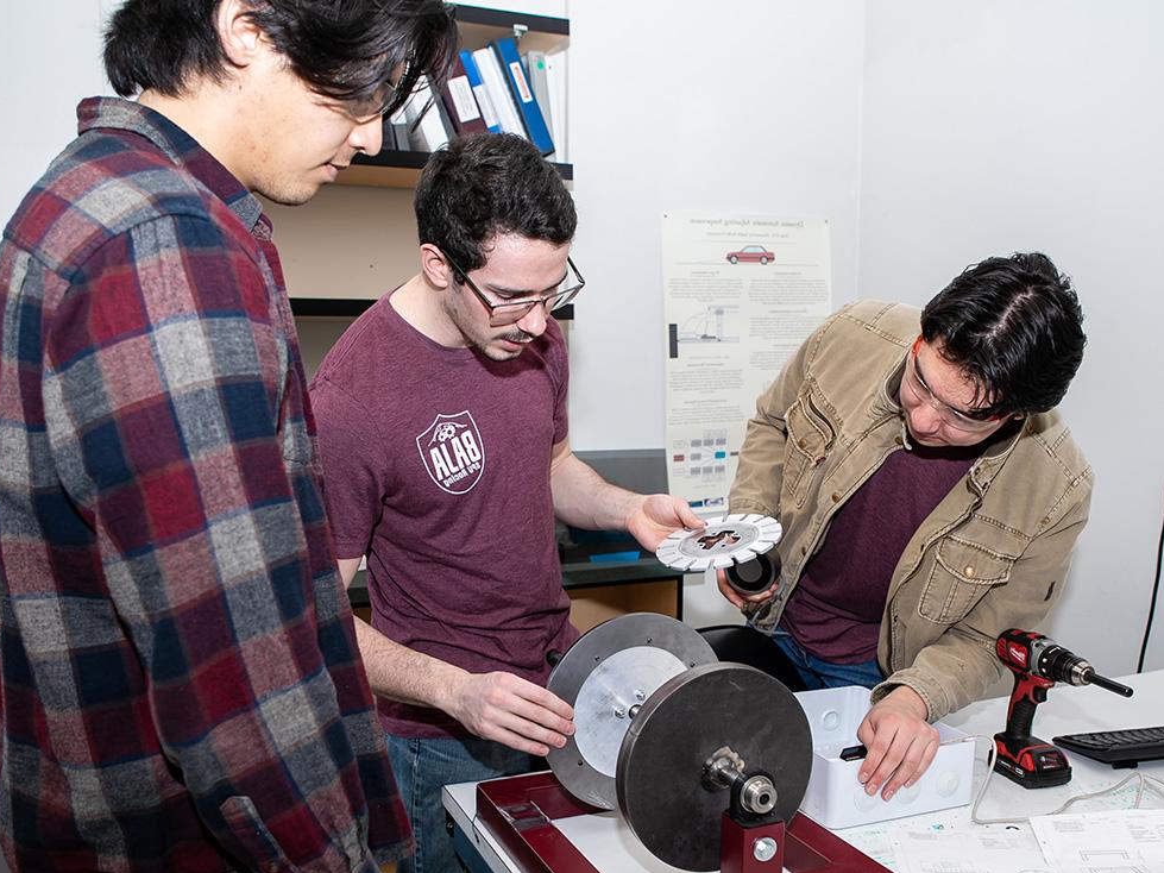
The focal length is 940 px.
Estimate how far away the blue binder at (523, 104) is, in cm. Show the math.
Endpoints: (503, 38), (547, 155)
Physical span ≈ 33.6 cm
Span in pixels = sqrt((547 - 503)^2 + (155 - 38)^2) = 125 px
Depth = focal length * physical span / span in pixels = 940 * 33.6 / 125 = 252.7 cm
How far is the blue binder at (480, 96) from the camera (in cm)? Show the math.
Endpoints: (463, 50), (497, 133)
Physical span ≈ 23.5 cm
Span in pixels = sqrt((497 - 463)^2 + (133 - 50)^2) = 90 px
Depth = focal length * physical span / span in pixels = 940 * 23.5 / 90 = 245.4 cm
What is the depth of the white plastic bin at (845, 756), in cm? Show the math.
Endpoints: (813, 758), (981, 758)
Physical span ≈ 23.5 cm
Span in pixels = 981 - 813 = 168 px
Depth = focal length * physical span / span in pixels = 940 * 23.5 / 168 = 131.5 cm
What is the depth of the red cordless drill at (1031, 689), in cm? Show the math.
Endpoints: (1039, 632), (1039, 788)
Physical span ≈ 23.8 cm
Span in pixels = 788 - 632 = 156 px
Depth = focal length * physical span / span in pixels = 940 * 23.8 / 156 = 143.4 cm
